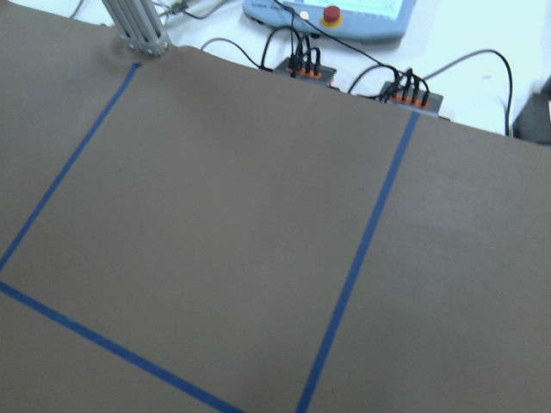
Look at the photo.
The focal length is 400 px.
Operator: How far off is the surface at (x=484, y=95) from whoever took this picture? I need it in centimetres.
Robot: 62.6 centimetres
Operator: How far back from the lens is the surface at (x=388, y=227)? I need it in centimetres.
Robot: 44.8 centimetres
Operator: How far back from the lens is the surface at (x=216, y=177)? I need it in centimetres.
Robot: 50.1 centimetres
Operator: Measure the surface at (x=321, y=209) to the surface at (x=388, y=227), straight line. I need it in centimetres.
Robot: 7.8 centimetres
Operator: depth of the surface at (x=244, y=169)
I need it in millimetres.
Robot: 501 millimetres
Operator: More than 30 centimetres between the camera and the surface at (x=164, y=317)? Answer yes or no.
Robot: yes
